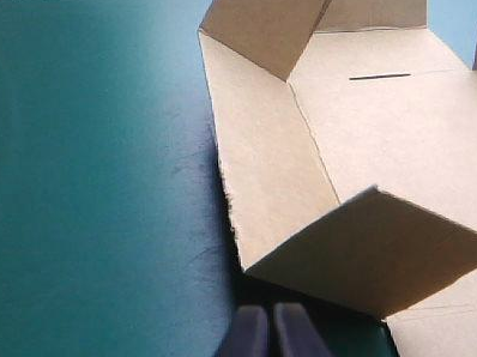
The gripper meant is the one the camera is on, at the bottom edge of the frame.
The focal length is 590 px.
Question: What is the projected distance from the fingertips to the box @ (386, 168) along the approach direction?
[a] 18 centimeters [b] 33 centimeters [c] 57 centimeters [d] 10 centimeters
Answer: [b] 33 centimeters

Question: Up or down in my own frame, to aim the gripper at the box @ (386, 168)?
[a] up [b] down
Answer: [b] down

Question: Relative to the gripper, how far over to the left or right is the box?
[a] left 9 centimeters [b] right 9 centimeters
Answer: [b] right 9 centimeters

